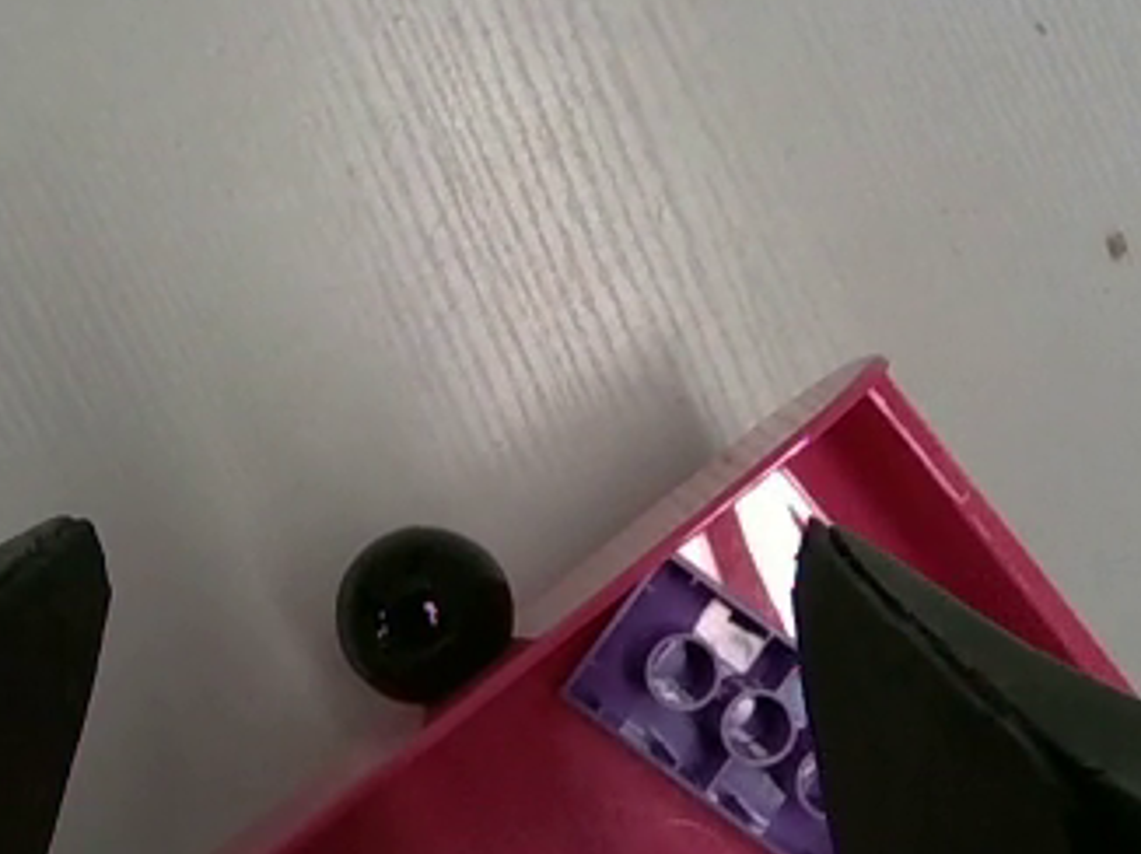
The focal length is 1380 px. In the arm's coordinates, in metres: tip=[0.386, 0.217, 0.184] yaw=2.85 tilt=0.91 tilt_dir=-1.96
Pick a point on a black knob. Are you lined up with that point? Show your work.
Black knob: pixel (421, 614)
Spot straight below the gripper: (390, 488)
Gap right in the image ≈ 0.002 m
Gap up in the image ≈ -0.016 m
Image right, in the arm's axes = (cos(yaw), sin(yaw)) = (cos(2.85), sin(2.85)) = (-0.958, 0.287)
Image up, in the arm's axes = (-sin(yaw), cos(yaw)) = (-0.287, -0.958)
Move = gap right × image right + gap up × image up = 0.002 × (-0.958, 0.287) + (-0.016) × (-0.287, -0.958) = (0.003, 0.016) m
New position = tip + move = (0.386, 0.217) + (0.003, 0.016) = (0.389, 0.233) m
Distance to move = √(0.003² + 0.016²) = 0.016 m
Lined up (within 0.02 m)? 0.016 < 0.02, so yes
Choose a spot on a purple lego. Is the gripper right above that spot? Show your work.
Purple lego: pixel (687, 673)
Spot straight below the gripper: (390, 488)
Gap right in the image ≈ 0.048 m
Gap up in the image ≈ -0.028 m
Image right, in the arm's axes = (cos(yaw), sin(yaw)) = (cos(2.85), sin(2.85)) = (-0.958, 0.287)
Image up, in the arm's axes = (-sin(yaw), cos(yaw)) = (-0.287, -0.958)
Move = gap right × image right + gap up × image up = 0.048 × (-0.958, 0.287) + (-0.028) × (-0.287, -0.958) = (-0.038, 0.041) m
New position = tip + move = (0.386, 0.217) + (-0.038, 0.041) = (0.348, 0.258) m
Distance to move = √((-0.038)² + 0.041²) = 0.056 m
Lined up (within 0.02 m)? 0.056 ≥ 0.02, so no
